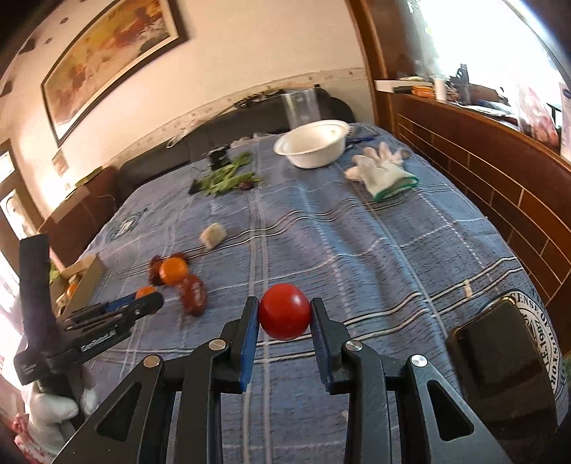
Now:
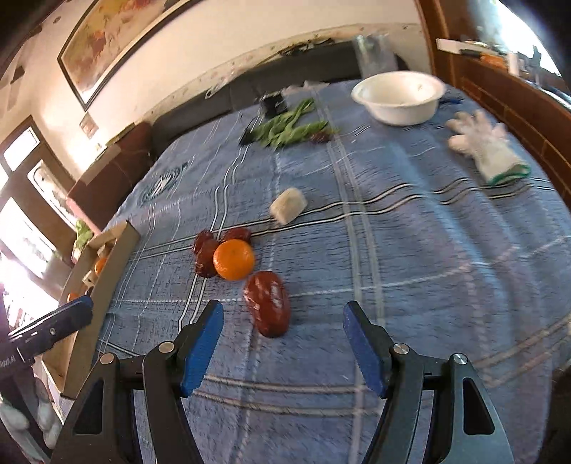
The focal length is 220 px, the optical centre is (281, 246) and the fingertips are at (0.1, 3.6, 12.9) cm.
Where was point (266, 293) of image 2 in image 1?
[190, 286]
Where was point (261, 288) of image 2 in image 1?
[186, 283]
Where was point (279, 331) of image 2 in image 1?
[198, 312]
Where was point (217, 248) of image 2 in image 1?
[162, 263]
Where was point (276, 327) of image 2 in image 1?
[195, 309]
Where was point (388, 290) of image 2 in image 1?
[273, 281]
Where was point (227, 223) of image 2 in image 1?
[173, 252]
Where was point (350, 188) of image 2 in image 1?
[259, 220]
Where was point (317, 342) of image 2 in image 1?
[222, 317]
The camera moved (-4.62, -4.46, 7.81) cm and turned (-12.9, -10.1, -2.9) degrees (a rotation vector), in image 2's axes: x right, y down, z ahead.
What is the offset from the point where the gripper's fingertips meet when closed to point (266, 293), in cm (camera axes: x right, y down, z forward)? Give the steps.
In image 1: (190, 286)
Lens distortion: small
With the camera's turn undone = (190, 286) rotated by (12.9, 10.1, 2.9) degrees = (233, 232)
Disparity in y = 232 - 293 = -61 px
Pixels from centre = 232 - 246 = -14 px
Depth = (focal length * move down - pixels from centre * move ahead) / disparity = (220 * (-4.46) - (-14) * 7.81) / (-61) = (-981.2 - (-109.34)) / (-61) = -871.86 / (-61) = 14.3 cm
Right of the camera = (x - centre x) * depth / focal length = (266 - 281) * 14.3 / 220 = -1.0 cm
Down from the camera = (y - centre y) * depth / focal length = (293 - 246) * 14.3 / 220 = 3.1 cm
Offset = (right, down, depth) - fingertips = (-1.0, 3.1, 14.3) - (0.1, 3.6, 12.9) = (-1.1, -0.5, 1.4) cm
Is that point where the fingertips would close? maybe
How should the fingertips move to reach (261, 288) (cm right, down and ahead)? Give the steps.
In image 1: (186, 283)
Lens distortion: small
With the camera's turn undone = (186, 283) rotated by (12.9, 10.1, 2.9) degrees = (230, 229)
Disparity in y = 229 - 288 = -59 px
Pixels from centre = 229 - 246 = -17 px
Depth = (focal length * move down - pixels from centre * move ahead) / disparity = (220 * (-4.46) - (-17) * 7.81) / (-59) = (-981.2 - (-132.77)) / (-59) = -848.43 / (-59) = 14.4 cm
Right of the camera = (x - centre x) * depth / focal length = (261 - 281) * 14.4 / 220 = -1.3 cm
Down from the camera = (y - centre y) * depth / focal length = (288 - 246) * 14.4 / 220 = 2.7 cm
Offset = (right, down, depth) - fingertips = (-1.3, 2.7, 14.4) - (0.1, 3.6, 12.9) = (-1.4, -0.9, 1.5) cm
Is that point where the fingertips would close? no
